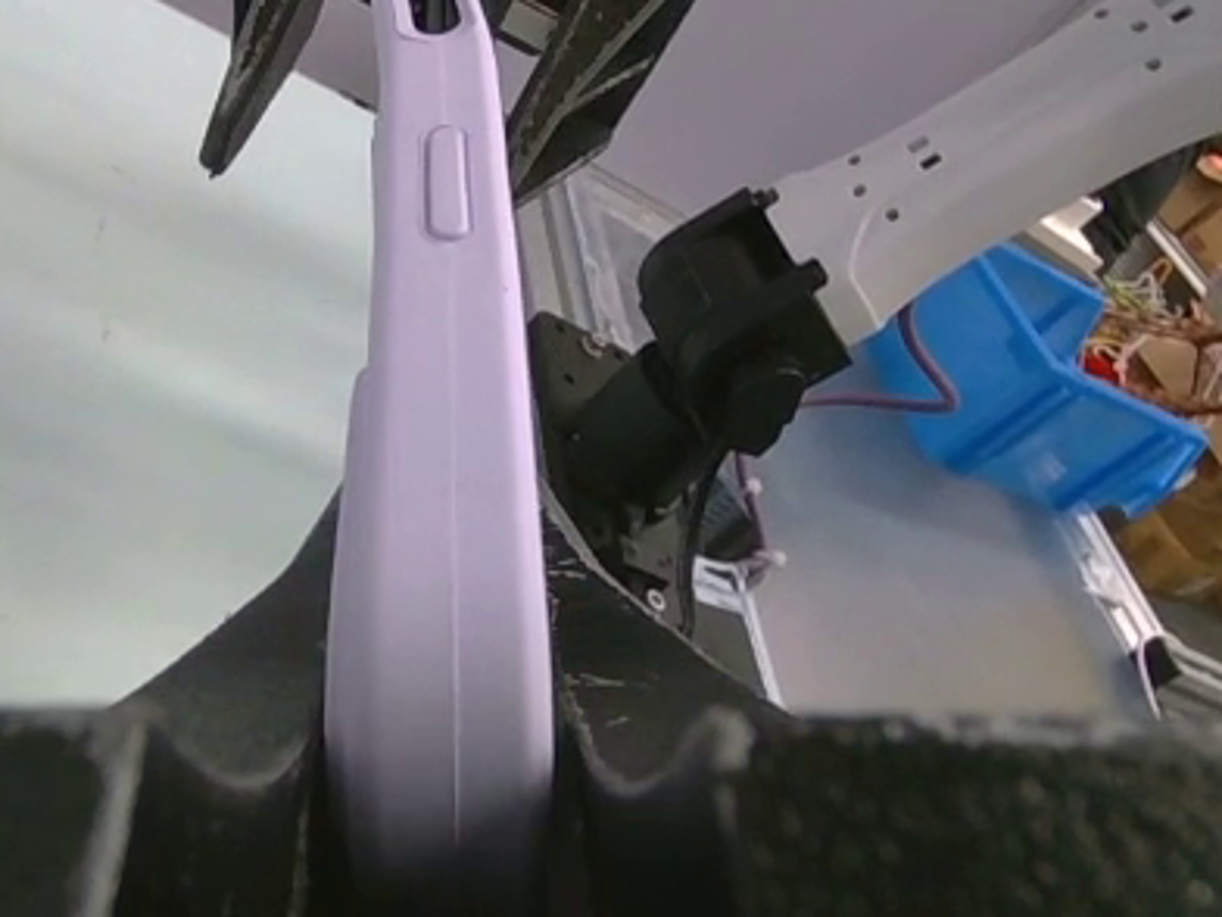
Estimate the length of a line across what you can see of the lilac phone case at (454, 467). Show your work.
Physical size ≈ 1.3 cm
Opposite edges: (347, 467), (534, 467)
Size in pixels = 534 − 347 = 187 px
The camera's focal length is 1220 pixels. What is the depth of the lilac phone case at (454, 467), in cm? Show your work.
Depth = focal length × physical size / size in pixels = 1220 × 1.3 / 187 = 8.5 cm
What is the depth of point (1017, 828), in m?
0.033
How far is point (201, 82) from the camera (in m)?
0.638
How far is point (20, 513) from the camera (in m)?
0.390
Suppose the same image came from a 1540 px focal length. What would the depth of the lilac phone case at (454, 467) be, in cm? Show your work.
Depth = focal length × physical size / size in pixels = 1540 × 1.3 / 187 = 10.7 cm
